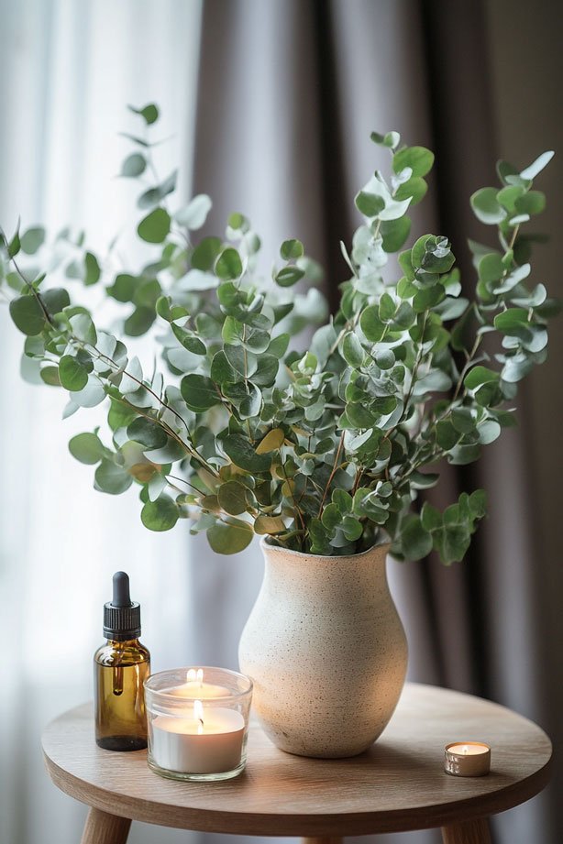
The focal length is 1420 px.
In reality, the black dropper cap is 2.5cm wide.
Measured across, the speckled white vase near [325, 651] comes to 11.4cm.
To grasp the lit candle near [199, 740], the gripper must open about 6.1cm.
